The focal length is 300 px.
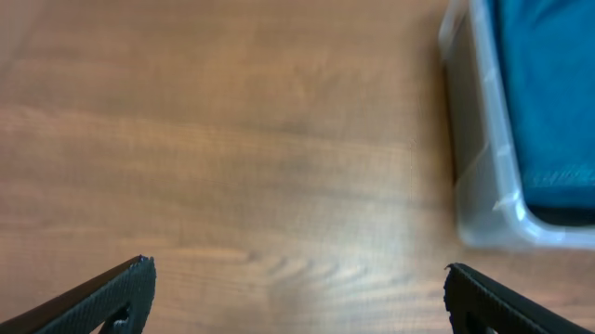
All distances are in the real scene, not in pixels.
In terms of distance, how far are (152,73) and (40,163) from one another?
0.199 metres

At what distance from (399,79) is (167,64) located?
36.0cm

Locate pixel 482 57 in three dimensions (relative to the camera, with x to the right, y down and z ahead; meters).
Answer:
(0.182, -0.109, 0.297)

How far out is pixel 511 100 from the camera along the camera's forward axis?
0.900 feet

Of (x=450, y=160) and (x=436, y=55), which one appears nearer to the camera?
(x=450, y=160)

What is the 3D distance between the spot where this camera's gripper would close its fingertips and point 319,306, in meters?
0.264

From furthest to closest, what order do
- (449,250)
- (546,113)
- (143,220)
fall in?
(143,220)
(449,250)
(546,113)

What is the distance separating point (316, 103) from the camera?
436mm

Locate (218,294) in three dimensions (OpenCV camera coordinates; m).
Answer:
(-0.091, 0.143, 0.338)

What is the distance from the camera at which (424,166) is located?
39.1 cm

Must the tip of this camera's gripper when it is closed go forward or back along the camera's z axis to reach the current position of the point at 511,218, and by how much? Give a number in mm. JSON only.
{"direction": "forward", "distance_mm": 140}

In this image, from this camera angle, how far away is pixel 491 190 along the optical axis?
0.899ft

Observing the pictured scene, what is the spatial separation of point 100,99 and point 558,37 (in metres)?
0.593

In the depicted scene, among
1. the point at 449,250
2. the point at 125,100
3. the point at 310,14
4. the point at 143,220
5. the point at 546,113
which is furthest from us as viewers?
the point at 310,14

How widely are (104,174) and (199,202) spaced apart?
14.1 cm

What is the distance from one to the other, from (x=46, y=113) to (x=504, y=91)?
59.4 cm

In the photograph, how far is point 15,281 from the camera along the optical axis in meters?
0.352

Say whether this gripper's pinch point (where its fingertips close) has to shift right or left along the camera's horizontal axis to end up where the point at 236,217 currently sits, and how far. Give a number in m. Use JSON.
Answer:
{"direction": "left", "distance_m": 0.076}

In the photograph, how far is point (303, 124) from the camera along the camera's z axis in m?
0.422

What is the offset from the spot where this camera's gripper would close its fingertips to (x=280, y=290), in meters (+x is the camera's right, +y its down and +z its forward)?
(-0.020, 0.104, 0.242)

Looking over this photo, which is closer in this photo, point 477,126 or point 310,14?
point 477,126

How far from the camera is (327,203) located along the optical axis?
1.232 ft

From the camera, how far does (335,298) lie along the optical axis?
332mm

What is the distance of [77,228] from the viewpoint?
1.227 ft

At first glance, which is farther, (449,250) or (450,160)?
(450,160)

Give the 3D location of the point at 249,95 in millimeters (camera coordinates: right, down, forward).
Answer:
(-73, -108, 446)

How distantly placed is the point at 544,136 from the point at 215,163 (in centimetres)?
35.6
